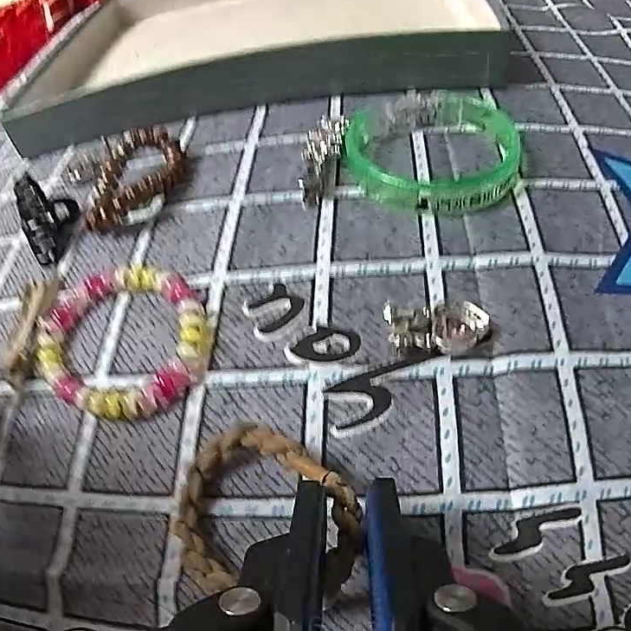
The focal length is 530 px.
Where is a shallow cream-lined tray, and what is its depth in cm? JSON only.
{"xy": [386, 17], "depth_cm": 30.3}
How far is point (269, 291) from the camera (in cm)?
18.8
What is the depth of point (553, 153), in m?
0.21
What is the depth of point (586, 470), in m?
0.14
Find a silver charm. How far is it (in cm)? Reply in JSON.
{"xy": [453, 325], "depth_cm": 17.0}
